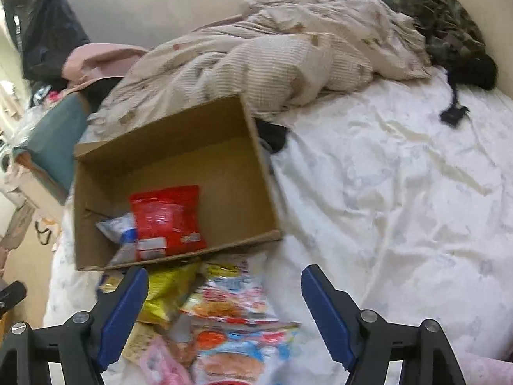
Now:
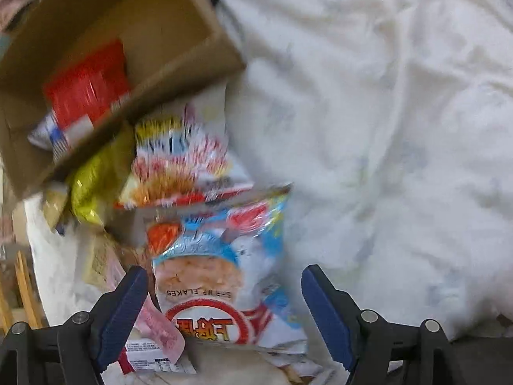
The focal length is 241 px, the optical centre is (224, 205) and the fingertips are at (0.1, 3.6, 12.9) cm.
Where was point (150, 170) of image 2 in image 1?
[213, 297]
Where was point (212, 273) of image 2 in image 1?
[243, 365]
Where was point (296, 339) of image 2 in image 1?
out of view
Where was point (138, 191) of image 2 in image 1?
[200, 307]
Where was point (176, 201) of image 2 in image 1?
[226, 320]
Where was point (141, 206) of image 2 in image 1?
[198, 317]
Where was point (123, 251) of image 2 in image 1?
[168, 342]
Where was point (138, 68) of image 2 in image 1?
[208, 214]
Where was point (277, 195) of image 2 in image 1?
[291, 327]
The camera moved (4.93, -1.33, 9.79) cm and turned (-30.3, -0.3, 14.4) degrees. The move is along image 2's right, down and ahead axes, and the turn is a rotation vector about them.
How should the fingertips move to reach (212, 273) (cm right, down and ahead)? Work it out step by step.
Match in image 1: (243, 365)
Lens distortion: too large to triangulate
Estimated depth ≈ 14.0 cm
Right of the camera ≈ -0.8 cm
Down from the camera ≈ 4.1 cm
From the fingertips = (right, down, depth) - fingertips = (-0.8, 4.1, 14.0) - (0.1, 3.6, 12.9) = (-0.9, 0.5, 1.1) cm
Between the fingers? maybe
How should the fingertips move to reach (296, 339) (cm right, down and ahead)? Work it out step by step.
Match in image 1: out of view, so can't triangulate
Estimated depth ≈ 13.8 cm
Right of the camera ≈ 4.8 cm
Down from the camera ≈ 9.0 cm
From the fingertips = (right, down, depth) - fingertips = (4.8, 9.0, 13.8) - (0.1, 3.6, 12.9) = (4.7, 5.4, 0.9) cm
Between the fingers? no
